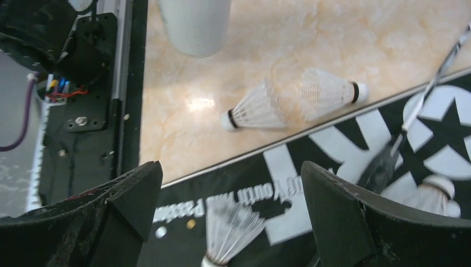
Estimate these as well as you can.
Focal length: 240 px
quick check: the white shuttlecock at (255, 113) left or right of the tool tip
It's right for the white shuttlecock at (255, 113).

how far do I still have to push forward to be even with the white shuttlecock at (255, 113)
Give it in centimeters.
Looks like 11.9 centimeters.

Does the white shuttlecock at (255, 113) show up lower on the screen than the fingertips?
No.

